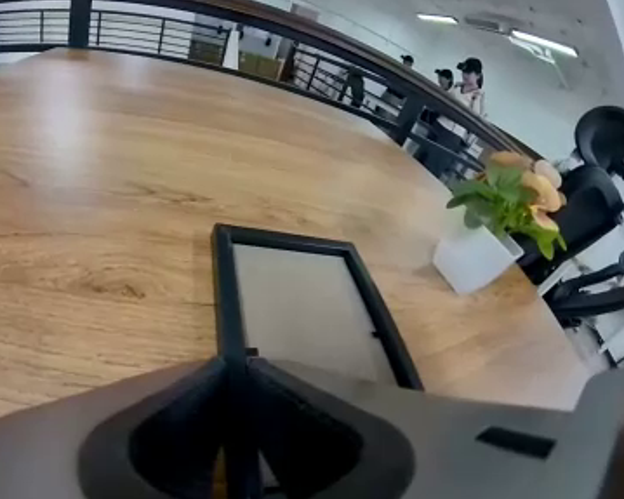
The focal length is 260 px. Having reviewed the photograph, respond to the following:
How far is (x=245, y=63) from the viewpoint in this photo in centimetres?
471.1

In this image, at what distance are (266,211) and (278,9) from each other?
808 millimetres

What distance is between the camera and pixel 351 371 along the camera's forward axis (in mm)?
144

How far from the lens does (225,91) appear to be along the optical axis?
468mm

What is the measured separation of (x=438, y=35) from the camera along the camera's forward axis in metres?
4.477

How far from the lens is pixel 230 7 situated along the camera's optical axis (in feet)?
1.841

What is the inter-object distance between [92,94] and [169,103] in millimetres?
114

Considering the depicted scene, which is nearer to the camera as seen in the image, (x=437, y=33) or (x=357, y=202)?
(x=357, y=202)

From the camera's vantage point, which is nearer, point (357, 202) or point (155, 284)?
point (155, 284)

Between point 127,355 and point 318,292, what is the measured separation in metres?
0.110

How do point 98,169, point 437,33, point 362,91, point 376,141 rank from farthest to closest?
point 437,33, point 362,91, point 376,141, point 98,169

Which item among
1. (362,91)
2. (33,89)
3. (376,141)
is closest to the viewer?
(33,89)

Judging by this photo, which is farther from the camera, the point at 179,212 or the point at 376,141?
the point at 376,141

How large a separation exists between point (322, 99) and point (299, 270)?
35.04 inches

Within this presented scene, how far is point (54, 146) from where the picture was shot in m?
0.147

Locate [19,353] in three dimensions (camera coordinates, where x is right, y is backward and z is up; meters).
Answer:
(-0.119, -0.063, -0.049)

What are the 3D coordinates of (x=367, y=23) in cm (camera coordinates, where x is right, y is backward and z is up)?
(145.5, -453.0, 457.8)

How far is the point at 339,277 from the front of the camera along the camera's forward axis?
17.5cm

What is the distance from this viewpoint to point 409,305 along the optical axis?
0.723 ft

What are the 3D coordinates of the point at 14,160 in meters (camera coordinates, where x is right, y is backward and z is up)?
(-0.231, -0.114, 0.071)

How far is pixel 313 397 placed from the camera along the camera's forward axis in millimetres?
80

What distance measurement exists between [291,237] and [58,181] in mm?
178

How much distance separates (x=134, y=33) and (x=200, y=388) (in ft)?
20.383
